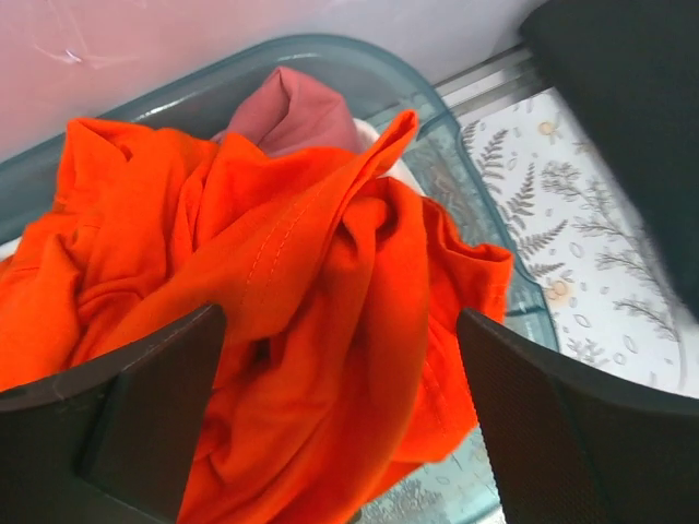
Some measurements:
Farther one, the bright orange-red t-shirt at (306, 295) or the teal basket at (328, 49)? The farther one is the teal basket.
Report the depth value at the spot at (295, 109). Depth: 217 millimetres.
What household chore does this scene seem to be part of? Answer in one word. Laundry
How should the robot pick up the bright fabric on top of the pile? Pinch a raised fold and lift slowly so it doesn't drag other items along.
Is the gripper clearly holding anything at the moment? No, its jaws are open over the orange-red fabric, with nothing clearly gripped.
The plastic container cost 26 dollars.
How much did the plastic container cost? The plastic container cost 26 dollars.
